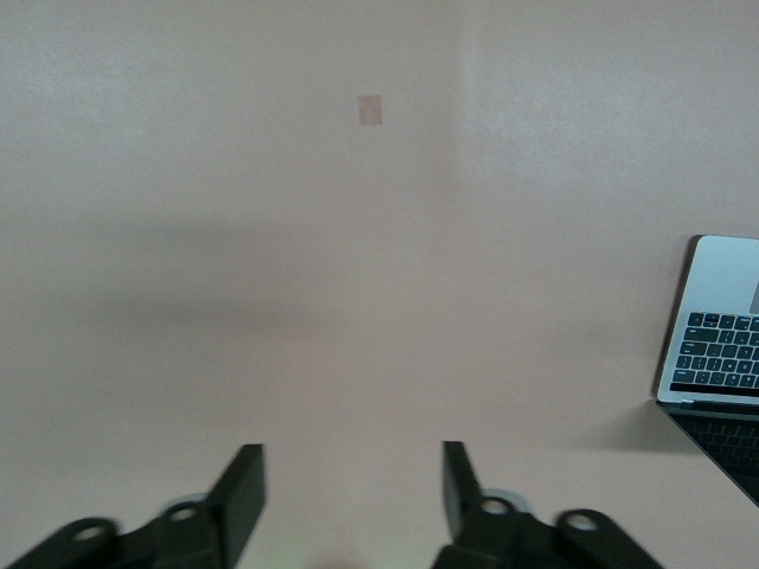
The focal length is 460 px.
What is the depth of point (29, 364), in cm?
56.3
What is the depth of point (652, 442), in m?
0.59
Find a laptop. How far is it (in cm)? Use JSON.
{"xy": [707, 385], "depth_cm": 56.4}
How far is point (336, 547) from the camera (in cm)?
63.5
